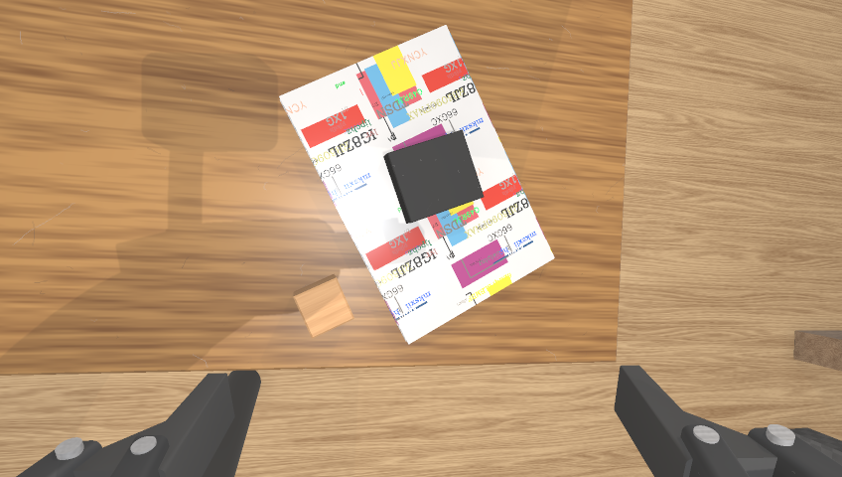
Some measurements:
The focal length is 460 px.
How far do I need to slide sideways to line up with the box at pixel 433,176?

right 1.2 cm

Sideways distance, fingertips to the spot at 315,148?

left 9.0 cm

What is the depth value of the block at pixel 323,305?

about 37.5 cm

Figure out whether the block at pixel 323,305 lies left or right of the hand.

left

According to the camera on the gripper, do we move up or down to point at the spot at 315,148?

up

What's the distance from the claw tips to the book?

about 30.0 cm

